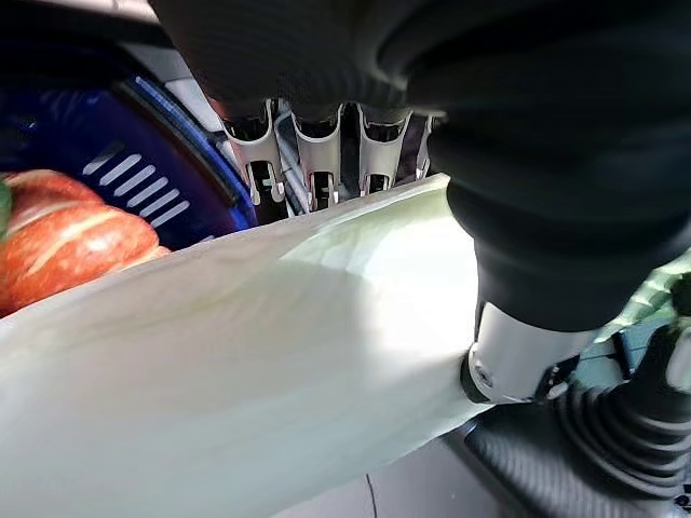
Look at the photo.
Length of the straight line joining the point at (x=27, y=391) and the point at (x=19, y=133)?
Options: 17 centimeters | 26 centimeters | 41 centimeters | 65 centimeters

26 centimeters

For the log: distance between the point at (x=195, y=248) and the point at (x=362, y=457)?
Options: 8 centimeters | 37 centimeters | 4 centimeters | 17 centimeters

8 centimeters

how far away is the point at (x=188, y=48) from the camera in this shot
Options: 3 centimeters | 7 centimeters

7 centimeters

Where along the depth axis is the point at (x=362, y=457), counting from the camera?
Options: 11 centimeters | 24 centimeters | 51 centimeters | 5 centimeters

11 centimeters

Find the depth of the point at (x=72, y=501).
Options: 7 centimeters | 11 centimeters | 5 centimeters | 4 centimeters

11 centimeters

Estimate the camera's range to the point at (x=195, y=248).
Options: 5 centimeters | 15 centimeters | 10 centimeters | 7 centimeters

10 centimeters

please estimate depth for the point at (x=27, y=391)
Options: 6 centimeters | 3 centimeters | 10 centimeters | 2 centimeters

10 centimeters

Which is at less depth: the point at (x=19, y=133) or the point at (x=558, y=82)?
Options: the point at (x=19, y=133) | the point at (x=558, y=82)

the point at (x=558, y=82)

